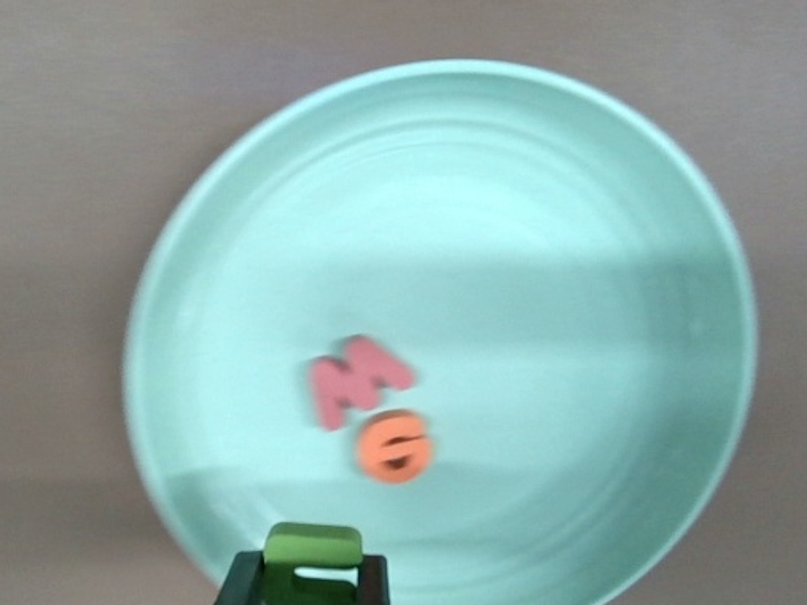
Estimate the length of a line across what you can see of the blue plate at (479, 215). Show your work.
Actual span ≈ 19.5 cm
Edge pixels: (148, 262), (741, 424)
Span in pixels = √((741 - 148)² + (424 - 262)²) = 615 px
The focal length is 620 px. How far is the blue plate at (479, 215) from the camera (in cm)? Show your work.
Distance = focal length × actual span / span in pixels = 620 × 19.5 / 615 = 19.7 cm
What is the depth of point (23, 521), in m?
0.23
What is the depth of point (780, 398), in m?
0.23
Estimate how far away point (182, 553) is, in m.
0.23
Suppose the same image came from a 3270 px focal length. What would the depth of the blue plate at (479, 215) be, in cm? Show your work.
Distance = focal length × actual span / span in pixels = 3270 × 19.5 / 615 = 103.7 cm
